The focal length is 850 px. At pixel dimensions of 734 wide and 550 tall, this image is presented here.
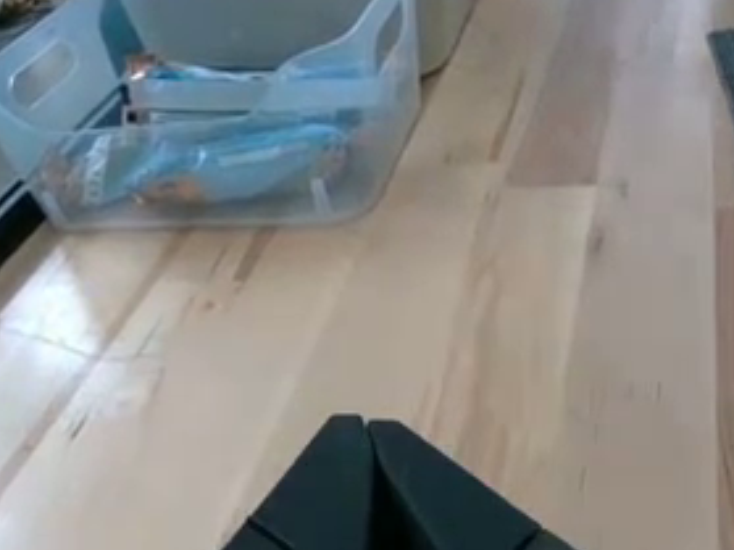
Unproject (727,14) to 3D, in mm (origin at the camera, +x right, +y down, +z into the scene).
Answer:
(189, -137, 470)

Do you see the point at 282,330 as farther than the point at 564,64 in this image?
No

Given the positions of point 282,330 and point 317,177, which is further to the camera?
point 317,177

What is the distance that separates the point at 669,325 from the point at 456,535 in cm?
23.5

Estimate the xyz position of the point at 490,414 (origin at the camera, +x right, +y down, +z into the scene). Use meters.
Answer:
(0.039, 0.044, 0.272)

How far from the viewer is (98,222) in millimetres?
419

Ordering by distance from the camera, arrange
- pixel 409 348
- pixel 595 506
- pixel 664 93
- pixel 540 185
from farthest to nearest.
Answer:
1. pixel 664 93
2. pixel 540 185
3. pixel 409 348
4. pixel 595 506

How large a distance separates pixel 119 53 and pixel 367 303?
266 mm

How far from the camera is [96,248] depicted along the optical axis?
0.409 m

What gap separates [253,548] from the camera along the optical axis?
6.8 centimetres

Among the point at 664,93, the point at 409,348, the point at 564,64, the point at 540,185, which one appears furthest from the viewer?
the point at 564,64

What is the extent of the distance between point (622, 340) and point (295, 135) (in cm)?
17.1

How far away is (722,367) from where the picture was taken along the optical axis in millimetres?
270

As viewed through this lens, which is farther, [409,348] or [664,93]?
[664,93]

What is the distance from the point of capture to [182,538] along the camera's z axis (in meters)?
0.255

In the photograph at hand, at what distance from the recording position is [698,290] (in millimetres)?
301

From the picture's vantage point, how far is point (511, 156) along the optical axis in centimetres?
39.9

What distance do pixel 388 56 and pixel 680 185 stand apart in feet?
0.467

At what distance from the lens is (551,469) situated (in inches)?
9.86

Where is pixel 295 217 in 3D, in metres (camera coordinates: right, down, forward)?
(-0.033, -0.026, 0.387)

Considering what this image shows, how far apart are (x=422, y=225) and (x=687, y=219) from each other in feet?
0.341

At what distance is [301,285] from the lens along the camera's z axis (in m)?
0.350

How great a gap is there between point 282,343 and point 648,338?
0.129m
